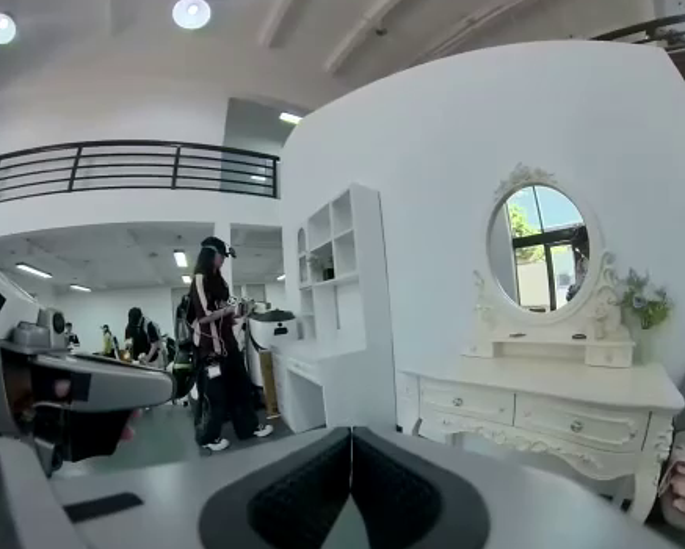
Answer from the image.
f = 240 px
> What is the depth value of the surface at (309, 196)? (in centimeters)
278.2 centimeters.
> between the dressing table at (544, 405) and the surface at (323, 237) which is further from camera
The surface at (323, 237).
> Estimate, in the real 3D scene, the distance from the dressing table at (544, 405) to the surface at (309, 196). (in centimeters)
279.9 centimeters.
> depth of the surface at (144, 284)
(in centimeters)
461.3 centimeters.
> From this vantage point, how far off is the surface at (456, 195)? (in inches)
49.6 inches.
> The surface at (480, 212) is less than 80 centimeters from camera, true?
No.
